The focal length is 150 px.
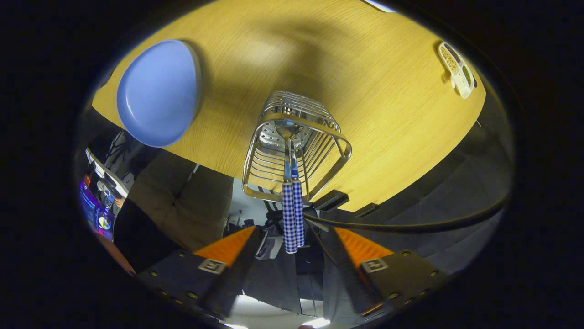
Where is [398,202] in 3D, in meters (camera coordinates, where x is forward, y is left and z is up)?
(0.567, -0.478, -0.172)

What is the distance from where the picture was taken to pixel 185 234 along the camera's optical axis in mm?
253

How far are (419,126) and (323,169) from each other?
215mm

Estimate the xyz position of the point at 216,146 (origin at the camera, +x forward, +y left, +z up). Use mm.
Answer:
(222, 131, 45)

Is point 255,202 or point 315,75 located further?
point 255,202

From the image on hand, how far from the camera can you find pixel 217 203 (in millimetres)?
392

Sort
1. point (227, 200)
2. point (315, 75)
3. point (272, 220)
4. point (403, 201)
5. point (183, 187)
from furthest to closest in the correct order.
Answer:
point (272, 220) > point (403, 201) > point (227, 200) > point (183, 187) > point (315, 75)

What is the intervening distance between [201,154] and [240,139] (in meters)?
0.09

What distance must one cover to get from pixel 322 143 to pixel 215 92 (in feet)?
0.57

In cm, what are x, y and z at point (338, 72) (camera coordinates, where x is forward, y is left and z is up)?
(14.0, -5.3, 13.8)

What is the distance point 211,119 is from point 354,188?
321mm

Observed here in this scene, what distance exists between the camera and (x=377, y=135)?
0.705 feet

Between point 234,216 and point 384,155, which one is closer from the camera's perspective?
point 384,155

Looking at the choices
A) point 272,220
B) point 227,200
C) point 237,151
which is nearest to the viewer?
point 237,151

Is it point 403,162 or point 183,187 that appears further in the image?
point 183,187

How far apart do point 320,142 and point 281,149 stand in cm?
6.0

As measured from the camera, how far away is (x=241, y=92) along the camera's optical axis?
0.16 metres

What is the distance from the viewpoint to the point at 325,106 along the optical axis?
0.18 metres

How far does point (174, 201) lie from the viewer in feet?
0.95

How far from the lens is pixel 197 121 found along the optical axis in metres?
0.18

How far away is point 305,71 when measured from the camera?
0.14 metres

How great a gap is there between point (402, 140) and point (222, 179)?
51.8cm

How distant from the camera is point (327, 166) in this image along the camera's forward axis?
26.3 cm
